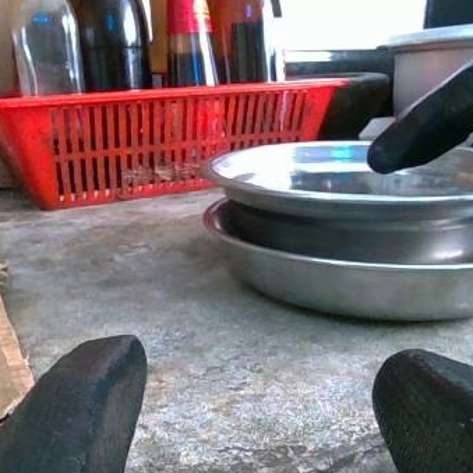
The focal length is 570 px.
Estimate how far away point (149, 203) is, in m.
0.45
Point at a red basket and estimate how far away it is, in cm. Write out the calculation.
Position in the image: (112, 145)
Edges: (156, 89), (161, 192)
Size in pixels = sqrt((161 - 156)**2 + (192 - 89)**2) = 103 px
Actual size ~ 8.3 cm
Depth = focal length * actual size / size in pixels = 570 * 8.3 / 103 = 45.9 cm
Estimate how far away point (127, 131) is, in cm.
43.3
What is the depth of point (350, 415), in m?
0.17
